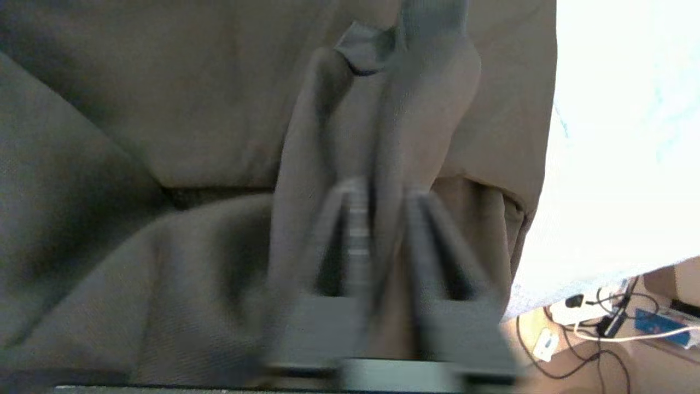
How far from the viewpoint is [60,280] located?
0.167 m

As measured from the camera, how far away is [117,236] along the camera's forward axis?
0.569 ft

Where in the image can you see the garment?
[163, 137]
